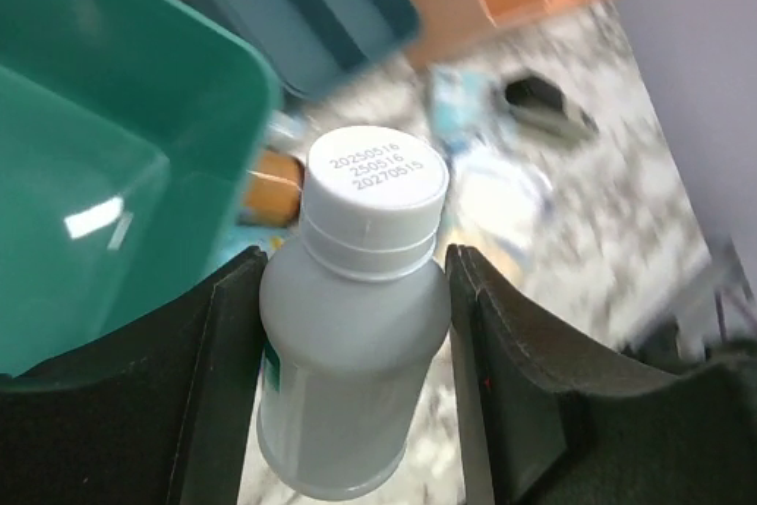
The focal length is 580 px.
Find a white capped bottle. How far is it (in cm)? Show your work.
Position in the image: (359, 312)
Edges: (260, 311), (448, 315)
Span in pixels = √((448 − 260)² + (315 − 311)²) = 188 px
Actual span ≈ 4.0 cm
Distance = focal length × actual span ÷ span in pixels = 580 × 4.0 ÷ 188 = 12.3 cm
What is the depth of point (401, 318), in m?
0.118
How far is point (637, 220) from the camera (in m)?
0.640
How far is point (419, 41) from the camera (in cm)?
45.8
